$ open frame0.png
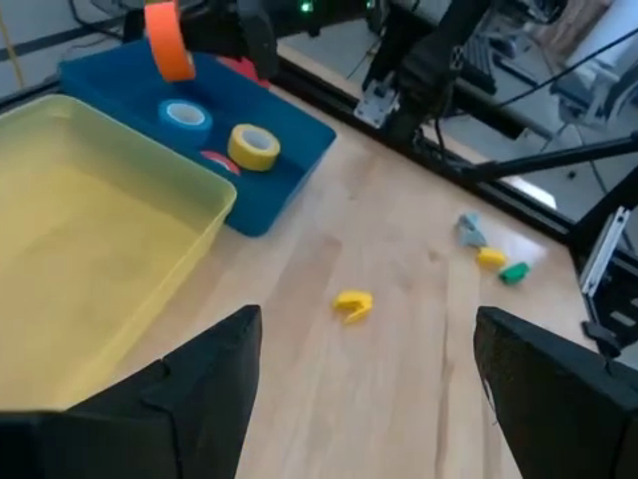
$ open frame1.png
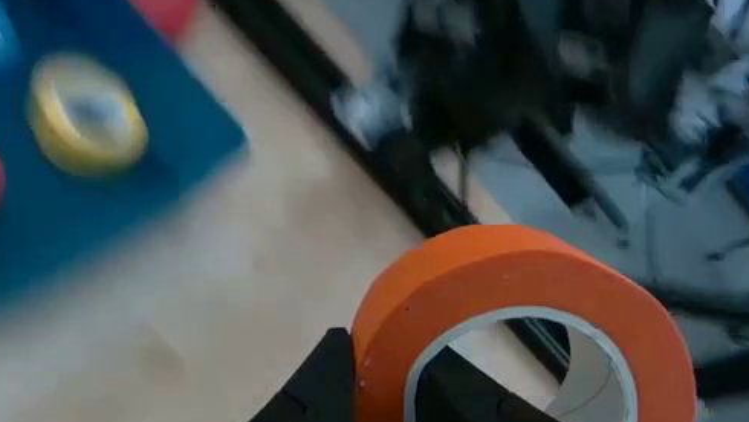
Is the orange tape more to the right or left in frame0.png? Left
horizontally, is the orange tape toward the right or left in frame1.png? Right
